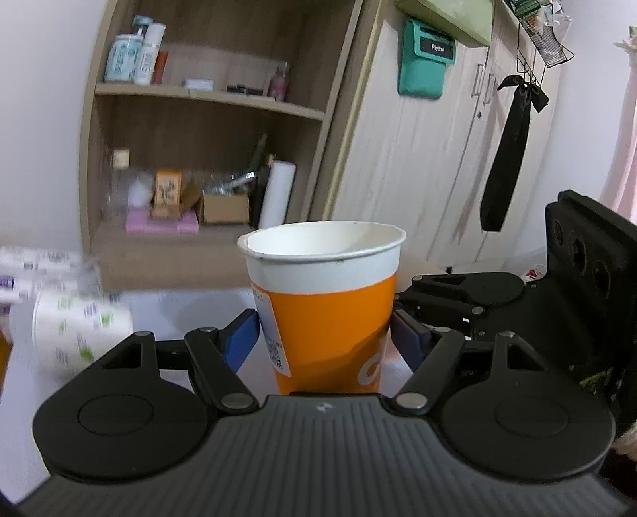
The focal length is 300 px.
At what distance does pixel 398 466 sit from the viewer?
41 mm

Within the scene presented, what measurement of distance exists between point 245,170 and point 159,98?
1.101ft

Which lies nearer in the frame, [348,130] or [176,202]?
[348,130]

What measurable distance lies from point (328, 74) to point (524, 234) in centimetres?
130.4

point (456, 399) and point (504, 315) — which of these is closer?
point (456, 399)

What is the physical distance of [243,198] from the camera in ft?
2.376

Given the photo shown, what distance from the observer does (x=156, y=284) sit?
1.834 feet

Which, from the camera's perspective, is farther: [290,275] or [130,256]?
[130,256]

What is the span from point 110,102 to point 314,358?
68.3cm

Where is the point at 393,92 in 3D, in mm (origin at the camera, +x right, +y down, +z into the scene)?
(156, -340, 568)

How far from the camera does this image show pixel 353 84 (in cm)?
54.9

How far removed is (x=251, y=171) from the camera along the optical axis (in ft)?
2.680

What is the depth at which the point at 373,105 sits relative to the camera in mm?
562

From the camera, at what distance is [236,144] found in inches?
31.43

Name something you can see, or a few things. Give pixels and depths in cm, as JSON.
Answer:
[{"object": "white printed cup", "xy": [75, 329], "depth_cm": 15.2}]

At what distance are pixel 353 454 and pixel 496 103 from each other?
101.6 centimetres

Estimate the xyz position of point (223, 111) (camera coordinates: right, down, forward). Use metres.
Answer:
(-0.276, -0.385, 0.730)

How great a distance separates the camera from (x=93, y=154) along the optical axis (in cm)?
42.7
